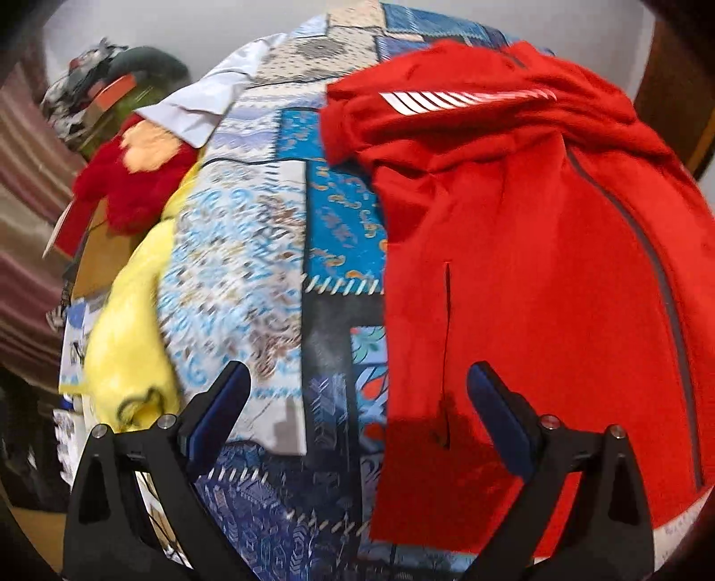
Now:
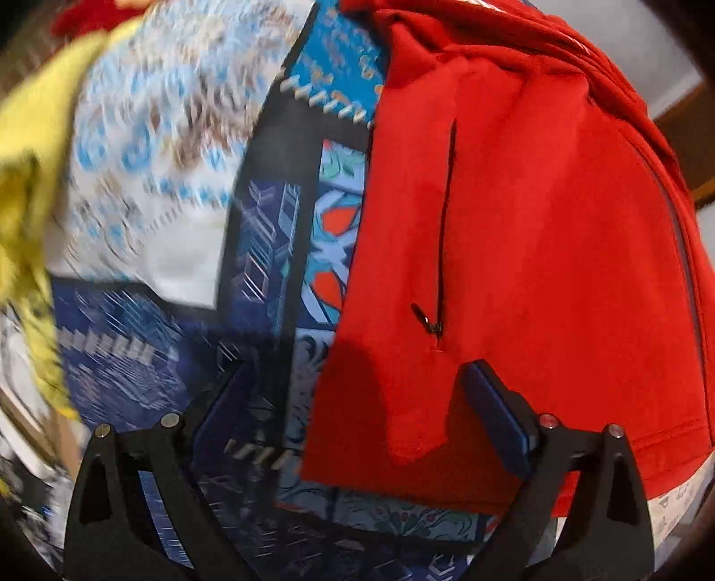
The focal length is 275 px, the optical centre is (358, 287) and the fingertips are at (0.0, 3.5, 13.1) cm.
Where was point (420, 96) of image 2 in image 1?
[414, 246]
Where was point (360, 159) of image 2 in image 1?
[381, 333]
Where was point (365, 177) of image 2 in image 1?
[386, 348]
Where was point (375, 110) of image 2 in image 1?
[383, 276]
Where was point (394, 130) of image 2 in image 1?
[400, 293]
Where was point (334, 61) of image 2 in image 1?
[340, 237]
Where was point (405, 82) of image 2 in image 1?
[400, 235]
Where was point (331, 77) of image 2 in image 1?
[342, 259]
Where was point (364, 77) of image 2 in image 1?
[369, 236]
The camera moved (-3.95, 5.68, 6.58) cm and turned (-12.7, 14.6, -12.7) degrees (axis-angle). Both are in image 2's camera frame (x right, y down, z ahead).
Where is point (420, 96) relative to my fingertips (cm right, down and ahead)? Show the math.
Same point in image 1: (414, 246)
Lens distortion: too large to triangulate
Depth ≈ 13.9 cm
Right of the camera ≈ 3.9 cm
Down from the camera ≈ -12.0 cm
From the fingertips = (right, down, depth) − fingertips = (3.9, -12.0, 13.9) − (0.0, 3.5, 13.1) = (3.9, -15.5, 0.8) cm
Would closing now pinch that exact spot? no
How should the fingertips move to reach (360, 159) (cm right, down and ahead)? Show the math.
Same point in image 1: (381, 333)
Lens distortion: too large to triangulate
Depth ≈ 14.0 cm
Right of the camera ≈ 0.1 cm
Down from the camera ≈ -7.1 cm
From the fingertips = (right, down, depth) − fingertips = (0.1, -7.1, 14.0) − (0.0, 3.5, 13.1) = (0.1, -10.6, 0.9) cm
Would closing now pinch that exact spot? no
